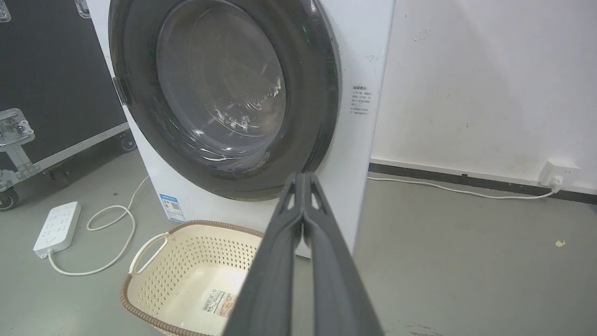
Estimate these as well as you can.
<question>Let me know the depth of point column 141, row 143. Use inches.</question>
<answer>About 23.7 inches from the camera.</answer>
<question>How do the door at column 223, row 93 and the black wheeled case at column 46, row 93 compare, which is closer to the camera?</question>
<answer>The door, by the look of it.</answer>
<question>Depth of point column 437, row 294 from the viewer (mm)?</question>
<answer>About 560 millimetres from the camera.</answer>
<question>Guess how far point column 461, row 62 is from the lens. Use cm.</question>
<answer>I'd say 72.5 centimetres.</answer>
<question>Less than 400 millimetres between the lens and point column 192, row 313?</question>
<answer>No</answer>
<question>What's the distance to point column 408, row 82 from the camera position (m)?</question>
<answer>Maybe 0.803 metres.</answer>
